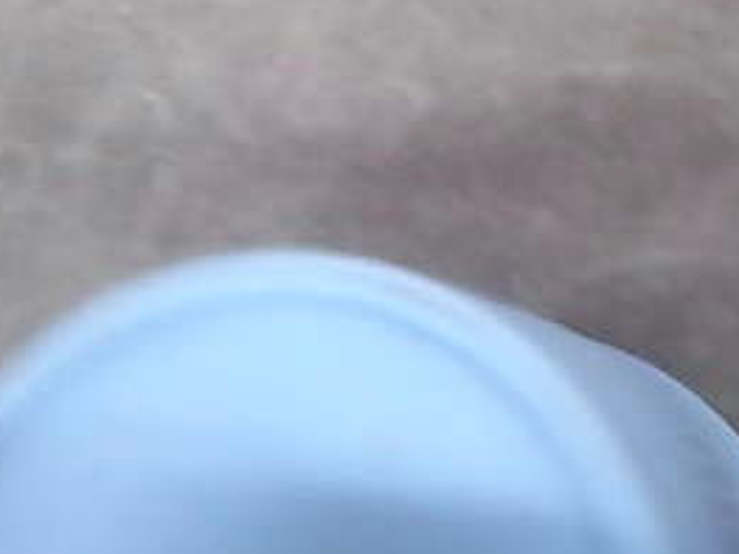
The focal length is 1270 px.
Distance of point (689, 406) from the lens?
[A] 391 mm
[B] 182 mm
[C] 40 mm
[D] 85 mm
[B]
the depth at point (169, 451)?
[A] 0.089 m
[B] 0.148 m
[A]
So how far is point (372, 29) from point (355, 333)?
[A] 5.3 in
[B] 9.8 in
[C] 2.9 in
[A]
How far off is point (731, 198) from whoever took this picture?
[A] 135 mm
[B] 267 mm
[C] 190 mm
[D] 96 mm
[C]
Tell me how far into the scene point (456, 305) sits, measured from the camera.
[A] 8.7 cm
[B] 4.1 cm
[A]
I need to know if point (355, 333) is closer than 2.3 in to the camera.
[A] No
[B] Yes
[A]
